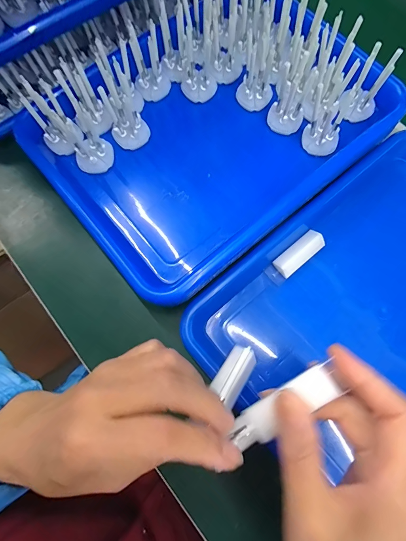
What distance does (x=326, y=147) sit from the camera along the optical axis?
0.30 meters

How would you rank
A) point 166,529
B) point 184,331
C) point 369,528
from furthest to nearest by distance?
point 166,529 > point 184,331 > point 369,528

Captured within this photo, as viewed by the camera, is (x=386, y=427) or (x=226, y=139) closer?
(x=386, y=427)

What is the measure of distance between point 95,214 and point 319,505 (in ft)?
0.95

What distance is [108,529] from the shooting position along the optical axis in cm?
23.2

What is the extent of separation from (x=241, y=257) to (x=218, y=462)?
174mm

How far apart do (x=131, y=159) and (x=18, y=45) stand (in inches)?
5.12

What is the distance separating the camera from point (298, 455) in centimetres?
15.3

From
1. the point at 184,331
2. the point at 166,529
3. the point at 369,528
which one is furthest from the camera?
the point at 166,529

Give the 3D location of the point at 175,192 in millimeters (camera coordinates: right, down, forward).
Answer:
(-27, -79, 306)

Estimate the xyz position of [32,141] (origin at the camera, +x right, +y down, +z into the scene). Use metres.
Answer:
(-0.171, -0.131, 0.317)

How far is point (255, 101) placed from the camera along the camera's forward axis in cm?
31.9

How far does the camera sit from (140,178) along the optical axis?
12.33 inches

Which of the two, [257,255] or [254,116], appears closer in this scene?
[257,255]

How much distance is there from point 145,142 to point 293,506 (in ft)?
1.07

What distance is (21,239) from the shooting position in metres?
0.34

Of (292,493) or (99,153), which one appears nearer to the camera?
(292,493)

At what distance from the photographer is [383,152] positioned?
1.004 ft

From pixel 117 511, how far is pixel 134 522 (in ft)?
0.06

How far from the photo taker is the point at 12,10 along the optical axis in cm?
30.4

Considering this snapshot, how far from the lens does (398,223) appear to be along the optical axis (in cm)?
33.1

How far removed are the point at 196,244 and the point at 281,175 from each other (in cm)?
11.5

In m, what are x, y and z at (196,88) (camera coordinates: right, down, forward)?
(-0.006, -0.196, 0.326)
